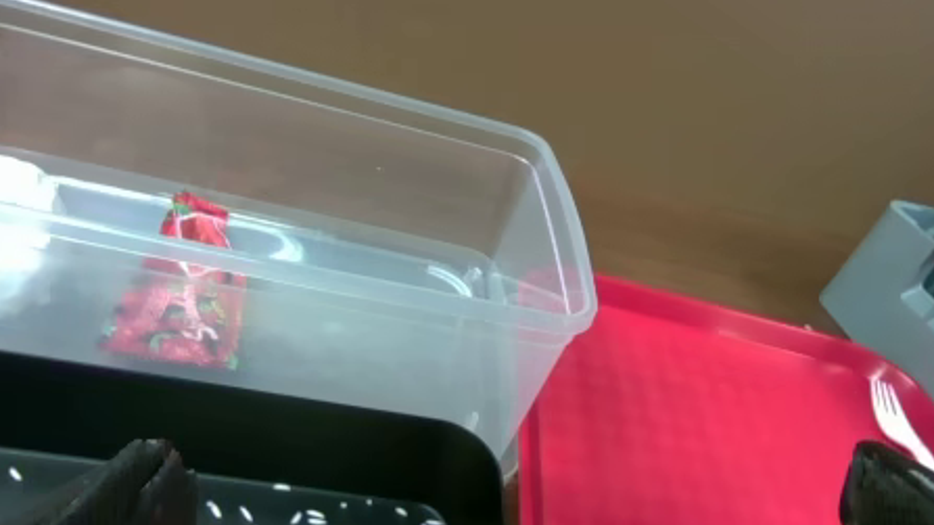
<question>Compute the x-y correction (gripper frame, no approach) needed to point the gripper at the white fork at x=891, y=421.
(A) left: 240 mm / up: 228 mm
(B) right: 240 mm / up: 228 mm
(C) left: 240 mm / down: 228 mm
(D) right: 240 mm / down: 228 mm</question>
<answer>D</answer>
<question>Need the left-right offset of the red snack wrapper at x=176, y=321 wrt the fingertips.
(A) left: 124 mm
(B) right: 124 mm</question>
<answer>A</answer>
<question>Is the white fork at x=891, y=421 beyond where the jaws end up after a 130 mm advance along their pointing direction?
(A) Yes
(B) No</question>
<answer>A</answer>
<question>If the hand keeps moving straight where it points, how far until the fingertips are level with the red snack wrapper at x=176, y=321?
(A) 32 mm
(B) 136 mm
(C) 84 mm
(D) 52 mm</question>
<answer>B</answer>
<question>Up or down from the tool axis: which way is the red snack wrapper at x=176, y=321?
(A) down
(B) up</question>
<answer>A</answer>
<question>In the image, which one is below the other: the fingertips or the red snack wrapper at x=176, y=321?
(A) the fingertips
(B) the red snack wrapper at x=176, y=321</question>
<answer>A</answer>
